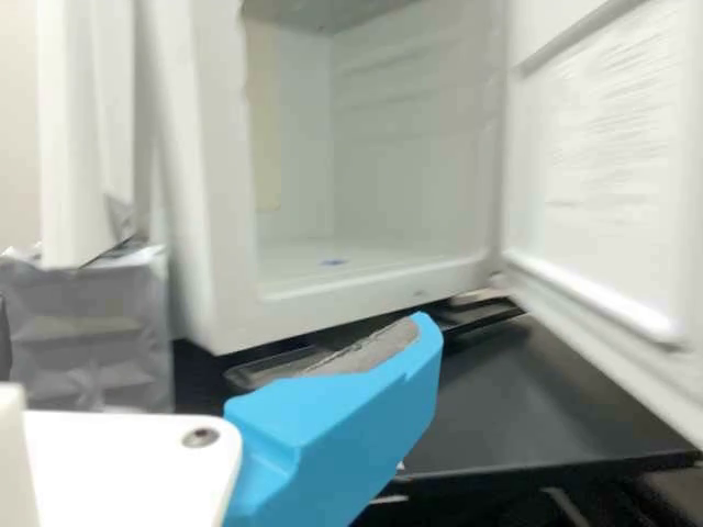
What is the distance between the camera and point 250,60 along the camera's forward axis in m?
0.626

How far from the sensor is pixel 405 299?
444 millimetres

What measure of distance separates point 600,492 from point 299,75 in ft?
1.933

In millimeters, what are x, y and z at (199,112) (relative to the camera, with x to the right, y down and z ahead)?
(-98, -94, 301)

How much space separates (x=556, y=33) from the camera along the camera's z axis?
0.357 metres

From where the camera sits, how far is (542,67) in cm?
39.1

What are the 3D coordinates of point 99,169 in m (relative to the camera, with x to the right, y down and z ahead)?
(-0.170, -0.062, 0.321)

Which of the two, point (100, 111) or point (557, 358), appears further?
point (557, 358)

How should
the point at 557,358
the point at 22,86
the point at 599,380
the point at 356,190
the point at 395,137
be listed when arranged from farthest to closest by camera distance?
the point at 22,86 > the point at 356,190 > the point at 395,137 > the point at 557,358 > the point at 599,380

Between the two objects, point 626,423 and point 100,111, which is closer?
point 626,423

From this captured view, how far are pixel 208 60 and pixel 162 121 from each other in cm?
7.2

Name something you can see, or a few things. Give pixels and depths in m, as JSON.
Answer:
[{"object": "cabinet", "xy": [374, 290], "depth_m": 0.416}, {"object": "open door", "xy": [598, 187], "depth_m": 0.305}]

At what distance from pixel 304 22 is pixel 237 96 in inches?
14.66

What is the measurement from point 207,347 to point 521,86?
1.146 ft

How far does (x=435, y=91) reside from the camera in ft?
1.750

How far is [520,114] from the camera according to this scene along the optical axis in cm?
44.2

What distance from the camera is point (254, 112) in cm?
64.1

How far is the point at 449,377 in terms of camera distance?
382 mm
